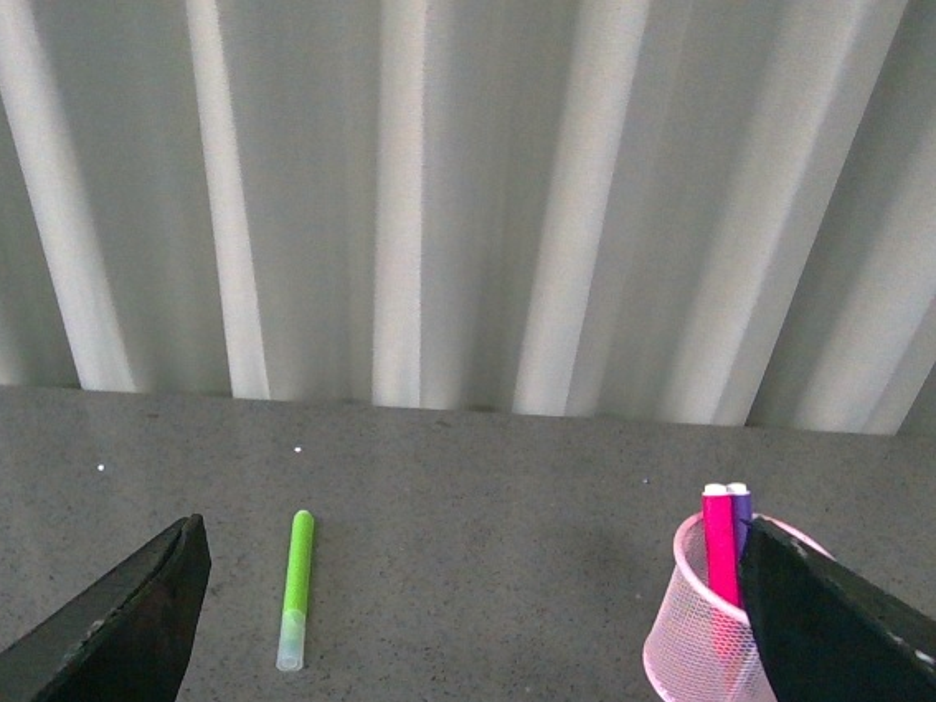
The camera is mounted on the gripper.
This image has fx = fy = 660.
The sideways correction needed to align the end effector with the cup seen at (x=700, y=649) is 15.2 centimeters right.
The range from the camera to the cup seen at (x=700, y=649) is 35.9 centimeters.
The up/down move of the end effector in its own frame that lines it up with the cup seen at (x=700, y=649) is 22.6 centimeters down.
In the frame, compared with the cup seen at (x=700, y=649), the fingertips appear higher.
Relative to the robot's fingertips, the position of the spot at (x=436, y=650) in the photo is lower.
